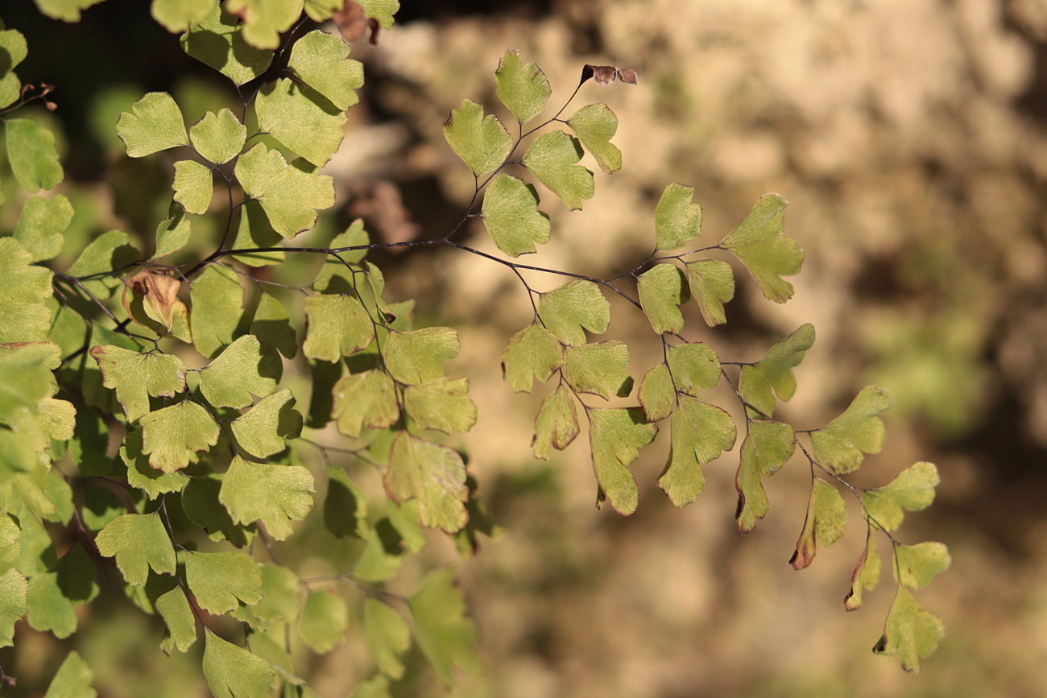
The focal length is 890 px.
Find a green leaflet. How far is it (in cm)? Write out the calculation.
Position in the image: (444, 625)
Edge pixels: (430, 572), (450, 681)
Apparent size = sqrt((450 - 430)^2 + (681 - 572)^2) = 111 px
True size ≈ 1.5 cm
Distance from the camera = focal length * true size / apparent size = 890 * 1.5 / 111 = 12.0 cm
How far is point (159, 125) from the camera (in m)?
0.091
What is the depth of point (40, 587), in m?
0.097
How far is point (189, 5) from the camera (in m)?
0.081
